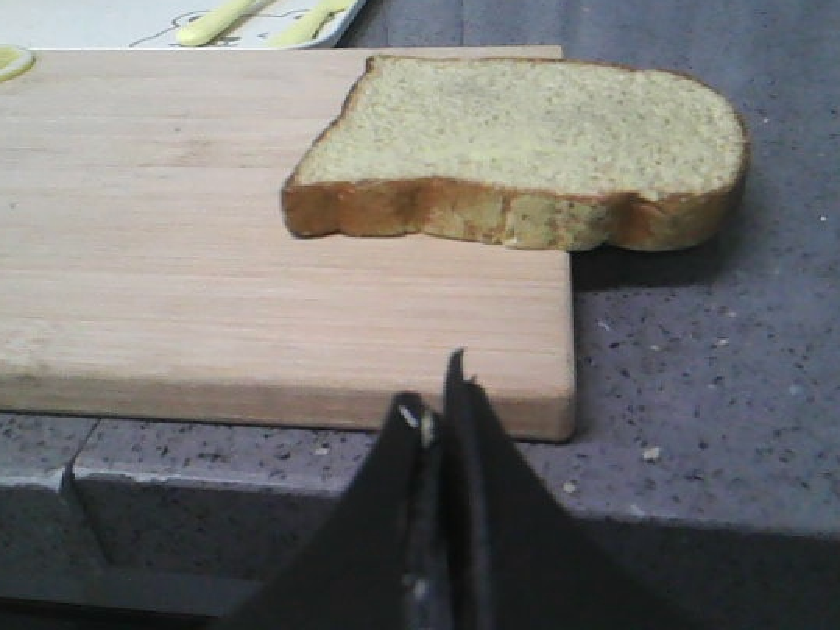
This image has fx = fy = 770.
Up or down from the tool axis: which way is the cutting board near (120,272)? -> Move down.
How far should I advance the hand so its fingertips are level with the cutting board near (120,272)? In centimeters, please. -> About 11.6 cm, forward only.
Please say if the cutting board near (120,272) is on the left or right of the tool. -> I'd say left.
